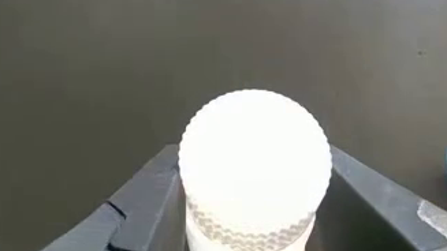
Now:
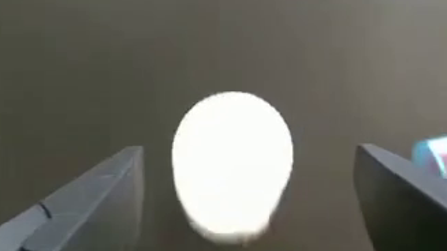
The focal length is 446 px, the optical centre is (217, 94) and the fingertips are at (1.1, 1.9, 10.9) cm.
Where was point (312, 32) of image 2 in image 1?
[330, 36]
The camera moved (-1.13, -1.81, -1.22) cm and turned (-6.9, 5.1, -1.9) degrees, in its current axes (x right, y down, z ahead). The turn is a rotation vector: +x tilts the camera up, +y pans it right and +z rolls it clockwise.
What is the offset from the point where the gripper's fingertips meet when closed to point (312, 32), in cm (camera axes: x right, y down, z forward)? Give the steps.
Match in image 1: (330, 36)
Lens distortion: small
With the camera's turn undone = (330, 36) rotated by (6.9, -5.1, 1.9) degrees = (293, -15)
Parallax in y = -15 - 32 = -47 px
Pixels from centre = -15 - 94 = -109 px
Depth = (focal length * move down - pixels from centre * move ahead) / parallax = (446 * (-1.81) - (-109) * (-1.22)) / (-47) = (-807.26 - 132.98) / (-47) = -940.24 / (-47) = 20.0 cm
Right of the camera = (x - centre x) * depth / focal length = (312 - 217) * 20.0 / 446 = 4.3 cm
Down from the camera = (y - centre y) * depth / focal length = (32 - 94) * 20.0 / 446 = -2.8 cm
From the fingertips = (right, down, depth) - fingertips = (4.3, -2.8, 20.0) - (1.1, 1.9, 10.9) = (3.2, -4.7, 9.1) cm
Between the fingers? no
